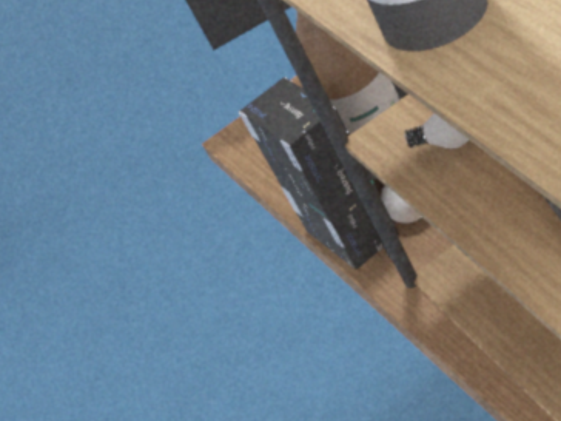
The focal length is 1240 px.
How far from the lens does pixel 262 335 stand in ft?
7.382

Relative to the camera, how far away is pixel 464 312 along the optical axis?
1.132 meters

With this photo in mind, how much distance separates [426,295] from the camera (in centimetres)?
117.6

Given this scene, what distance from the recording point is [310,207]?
1223mm

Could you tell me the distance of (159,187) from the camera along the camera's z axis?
2.698 meters

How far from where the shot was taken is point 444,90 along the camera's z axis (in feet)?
2.525

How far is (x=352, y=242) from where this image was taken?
1222 mm
